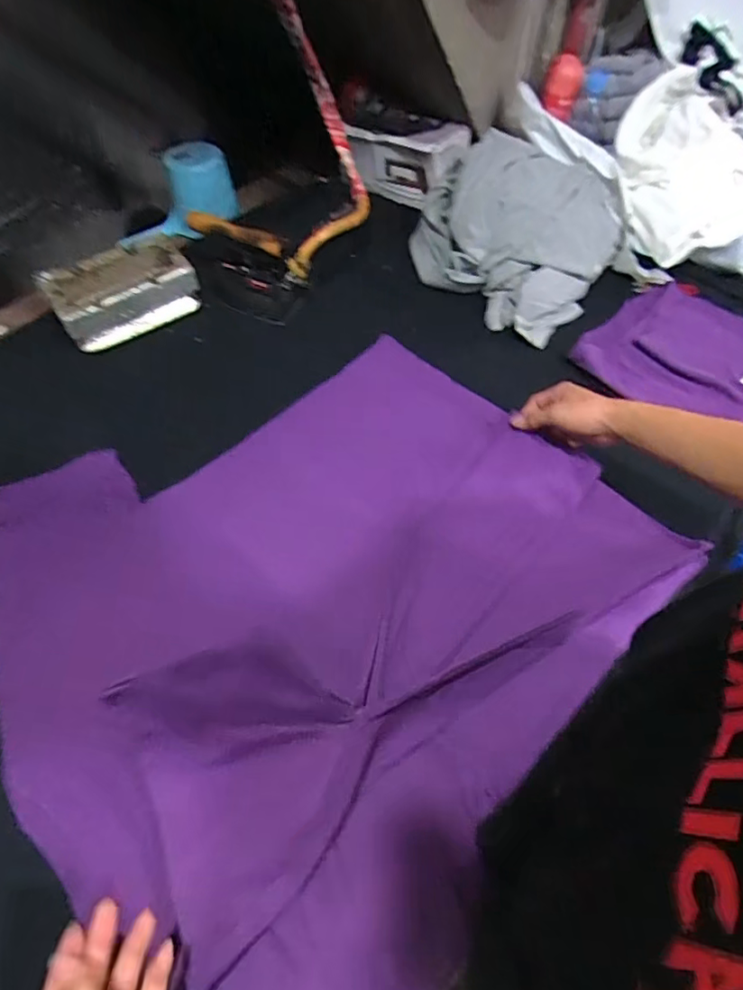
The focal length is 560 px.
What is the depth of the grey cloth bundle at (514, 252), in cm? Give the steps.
Endpoints: (435, 186), (595, 282)
Physical size: about 30.8 cm
Size in pixels = sqrt((595 - 435)^2 + (282 - 186)^2) = 187 px
Distance = focal length * physical size / size in pixels = 560 * 30.8 / 187 = 92.2 cm
